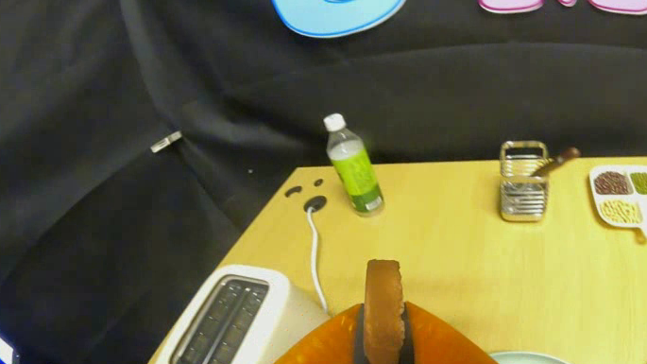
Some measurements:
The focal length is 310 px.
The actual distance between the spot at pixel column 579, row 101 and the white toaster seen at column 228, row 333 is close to 700 millimeters.
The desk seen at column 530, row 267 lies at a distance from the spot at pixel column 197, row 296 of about 420 millimeters.
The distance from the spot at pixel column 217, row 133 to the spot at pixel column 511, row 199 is 780 millimeters.
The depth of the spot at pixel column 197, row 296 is 302 millimeters.
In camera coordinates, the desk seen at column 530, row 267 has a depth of 336 millimeters.
